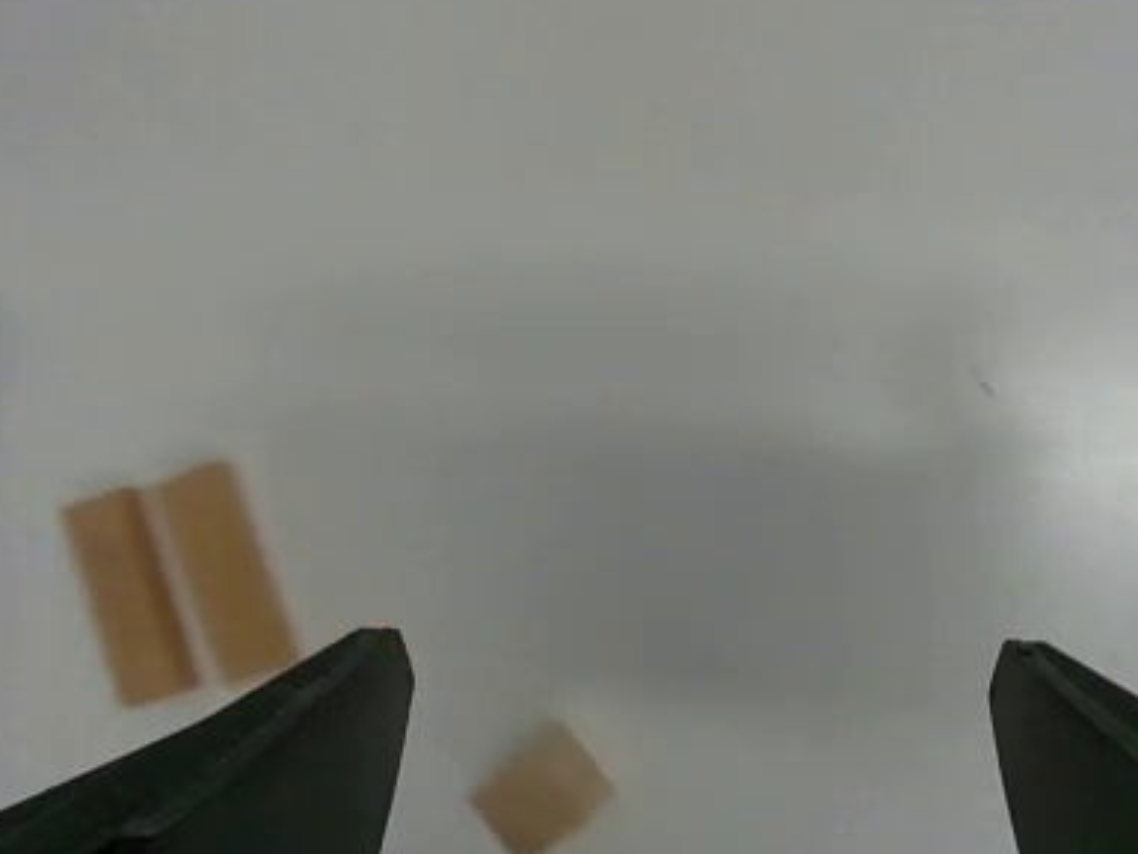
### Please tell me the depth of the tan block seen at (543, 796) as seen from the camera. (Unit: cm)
~37.0 cm.

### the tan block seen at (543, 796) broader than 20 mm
Yes.

